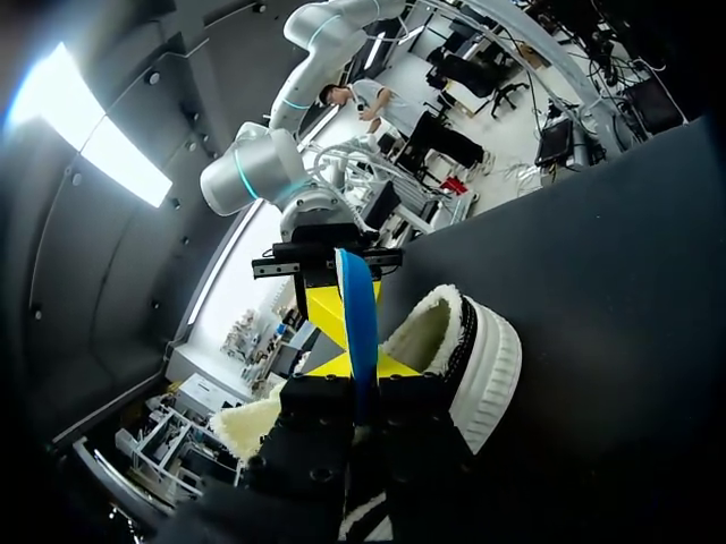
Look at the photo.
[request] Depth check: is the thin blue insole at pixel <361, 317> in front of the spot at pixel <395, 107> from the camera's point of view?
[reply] yep
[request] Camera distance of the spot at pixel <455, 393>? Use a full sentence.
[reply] The spot at pixel <455, 393> lies at roughly 9.2 centimetres from the camera.
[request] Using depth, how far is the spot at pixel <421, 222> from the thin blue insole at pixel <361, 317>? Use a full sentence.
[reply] The direct distance between the spot at pixel <421, 222> and the thin blue insole at pixel <361, 317> works out to 152.5 centimetres.
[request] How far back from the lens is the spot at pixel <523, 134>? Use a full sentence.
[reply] Looking through the camera, the spot at pixel <523, 134> is about 155.4 centimetres away.
